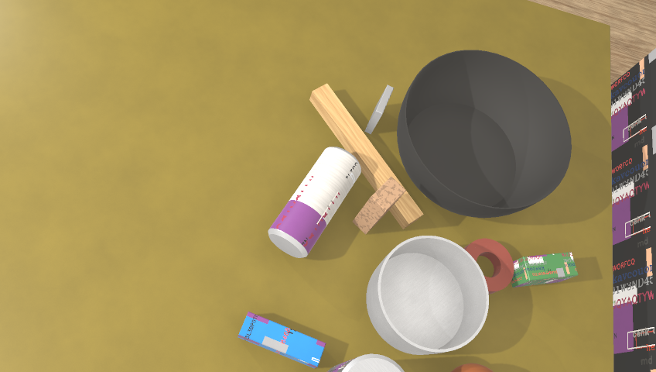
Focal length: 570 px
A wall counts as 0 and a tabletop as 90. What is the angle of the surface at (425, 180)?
4 degrees
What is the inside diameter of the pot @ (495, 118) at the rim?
211 millimeters
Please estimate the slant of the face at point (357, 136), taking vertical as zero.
90 degrees
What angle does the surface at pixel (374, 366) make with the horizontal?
0 degrees
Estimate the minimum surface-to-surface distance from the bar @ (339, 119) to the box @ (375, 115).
14 millimeters
